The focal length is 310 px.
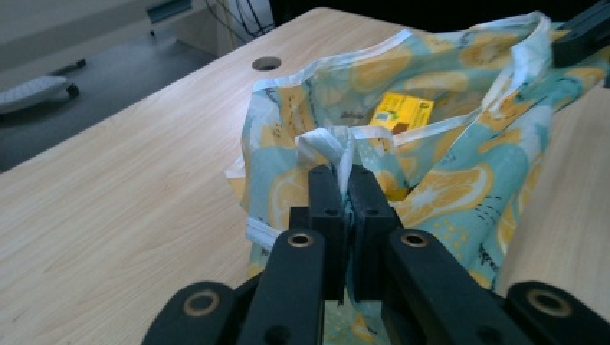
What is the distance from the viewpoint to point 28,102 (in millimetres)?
1452

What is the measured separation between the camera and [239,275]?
272 millimetres

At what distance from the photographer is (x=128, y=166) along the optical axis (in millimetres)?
375

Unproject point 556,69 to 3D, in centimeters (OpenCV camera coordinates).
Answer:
(16.8, -6.9, 20.8)

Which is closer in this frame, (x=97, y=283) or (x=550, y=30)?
(x=550, y=30)

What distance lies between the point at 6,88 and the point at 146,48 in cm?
97.2

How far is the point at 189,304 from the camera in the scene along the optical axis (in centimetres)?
5.8

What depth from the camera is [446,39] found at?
0.25m

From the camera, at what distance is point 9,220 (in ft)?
1.08

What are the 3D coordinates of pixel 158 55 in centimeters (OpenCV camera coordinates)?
(-87.4, -70.3, 185.5)

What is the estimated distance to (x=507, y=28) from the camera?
0.23 metres

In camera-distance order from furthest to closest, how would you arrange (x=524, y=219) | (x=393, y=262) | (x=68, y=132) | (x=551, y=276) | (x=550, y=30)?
(x=68, y=132) > (x=524, y=219) > (x=551, y=276) > (x=550, y=30) > (x=393, y=262)

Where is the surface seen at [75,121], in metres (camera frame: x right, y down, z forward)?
(-1.073, -0.240, 1.446)

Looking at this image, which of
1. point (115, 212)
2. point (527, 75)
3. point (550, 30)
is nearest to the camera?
point (527, 75)

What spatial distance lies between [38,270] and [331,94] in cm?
31.1

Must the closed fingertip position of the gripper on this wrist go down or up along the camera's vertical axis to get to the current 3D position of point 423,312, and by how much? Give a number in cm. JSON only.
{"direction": "down", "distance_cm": 1.8}

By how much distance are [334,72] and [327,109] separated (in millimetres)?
28

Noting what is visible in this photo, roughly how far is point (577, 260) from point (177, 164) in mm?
404

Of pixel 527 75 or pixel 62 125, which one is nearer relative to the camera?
pixel 527 75

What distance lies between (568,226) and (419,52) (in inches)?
8.26

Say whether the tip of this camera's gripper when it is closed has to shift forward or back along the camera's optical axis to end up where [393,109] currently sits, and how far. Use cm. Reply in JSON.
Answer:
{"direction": "forward", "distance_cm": 12.1}

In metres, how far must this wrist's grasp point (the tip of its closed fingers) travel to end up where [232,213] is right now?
0.22

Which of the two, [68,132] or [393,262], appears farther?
[68,132]

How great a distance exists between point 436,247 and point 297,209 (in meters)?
0.04

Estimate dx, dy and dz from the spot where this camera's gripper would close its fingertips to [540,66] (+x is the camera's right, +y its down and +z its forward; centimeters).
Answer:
(14.1, -7.6, 8.5)

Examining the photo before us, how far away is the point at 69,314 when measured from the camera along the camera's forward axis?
258mm

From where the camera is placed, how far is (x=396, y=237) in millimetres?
74
